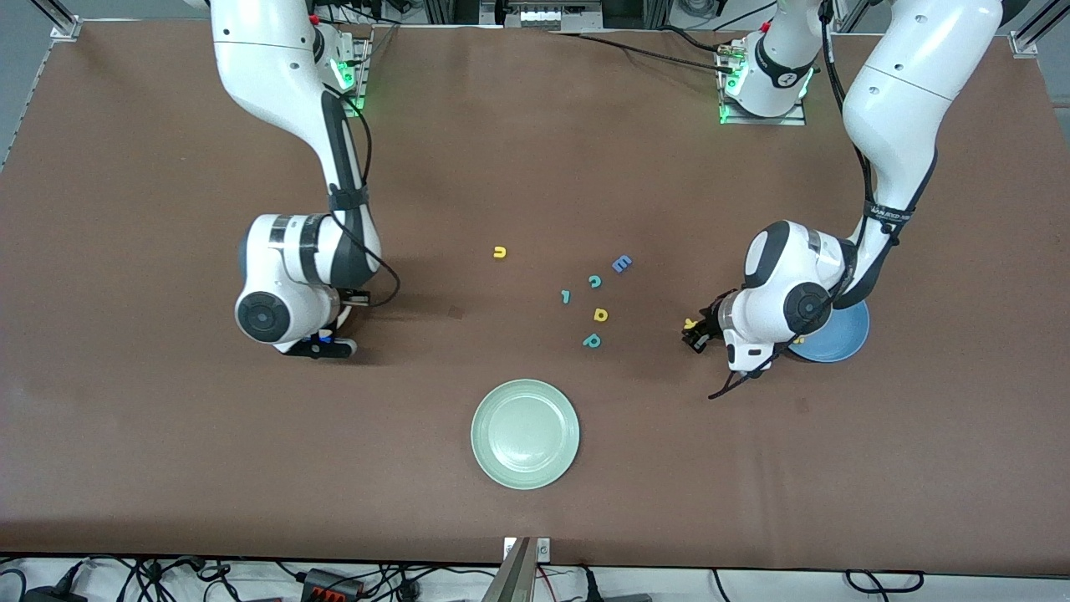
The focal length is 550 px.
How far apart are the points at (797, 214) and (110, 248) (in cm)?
146.6
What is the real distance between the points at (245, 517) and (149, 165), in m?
0.807
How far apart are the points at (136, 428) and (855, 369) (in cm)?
138.8
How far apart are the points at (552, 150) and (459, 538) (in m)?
0.819
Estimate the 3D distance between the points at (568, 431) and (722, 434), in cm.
29.1
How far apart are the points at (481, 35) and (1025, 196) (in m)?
1.279
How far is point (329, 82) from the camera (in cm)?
123.1
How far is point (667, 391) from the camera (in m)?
1.058
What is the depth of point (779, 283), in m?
0.741
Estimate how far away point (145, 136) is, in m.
1.244
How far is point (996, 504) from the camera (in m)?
0.990
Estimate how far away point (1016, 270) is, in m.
1.138
